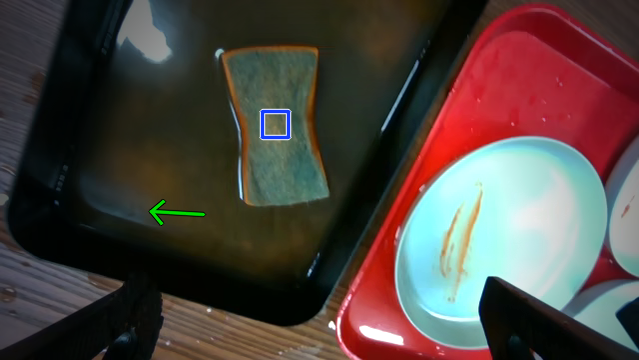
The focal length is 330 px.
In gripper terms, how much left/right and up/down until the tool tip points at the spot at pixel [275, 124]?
26 millimeters to the left, then 19 millimeters up
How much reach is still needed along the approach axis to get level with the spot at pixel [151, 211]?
116 millimeters
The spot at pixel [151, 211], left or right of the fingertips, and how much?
114 millimeters to the left
